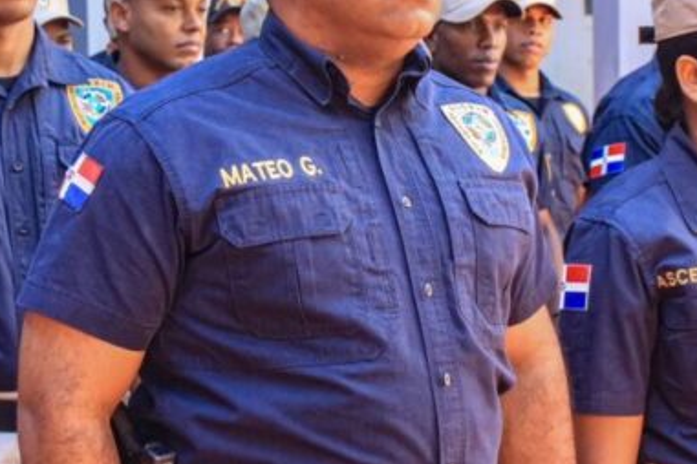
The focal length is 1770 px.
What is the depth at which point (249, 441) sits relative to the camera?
2.46m

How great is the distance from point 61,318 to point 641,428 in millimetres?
1251

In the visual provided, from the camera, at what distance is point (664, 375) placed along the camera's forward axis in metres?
3.22

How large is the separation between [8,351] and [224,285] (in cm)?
113

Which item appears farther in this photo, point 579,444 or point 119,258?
point 579,444

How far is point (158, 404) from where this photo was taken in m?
2.53

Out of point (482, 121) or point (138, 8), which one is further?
point (138, 8)

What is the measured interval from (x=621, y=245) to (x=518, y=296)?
1.36 feet

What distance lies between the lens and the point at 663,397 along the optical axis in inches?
128

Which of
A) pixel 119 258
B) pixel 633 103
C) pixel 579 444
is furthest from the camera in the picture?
pixel 633 103

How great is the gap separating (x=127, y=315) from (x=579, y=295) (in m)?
1.09

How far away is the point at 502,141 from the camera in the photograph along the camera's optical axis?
2792 mm

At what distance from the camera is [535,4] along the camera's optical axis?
23.3 feet

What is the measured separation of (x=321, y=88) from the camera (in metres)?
2.58

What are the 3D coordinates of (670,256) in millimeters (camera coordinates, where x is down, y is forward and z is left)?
(44, 3191, -580)

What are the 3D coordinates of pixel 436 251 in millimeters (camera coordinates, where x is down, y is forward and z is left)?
(28, 2552, -127)

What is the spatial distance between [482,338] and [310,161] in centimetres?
37

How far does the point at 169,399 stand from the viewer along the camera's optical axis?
8.27ft

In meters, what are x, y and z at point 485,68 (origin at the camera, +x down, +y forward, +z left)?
(-0.61, 6.54, -0.51)

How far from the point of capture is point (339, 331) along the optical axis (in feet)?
8.04

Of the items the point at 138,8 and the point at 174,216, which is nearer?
the point at 174,216

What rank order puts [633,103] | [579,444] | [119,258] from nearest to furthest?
[119,258] < [579,444] < [633,103]

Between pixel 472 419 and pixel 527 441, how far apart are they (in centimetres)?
33
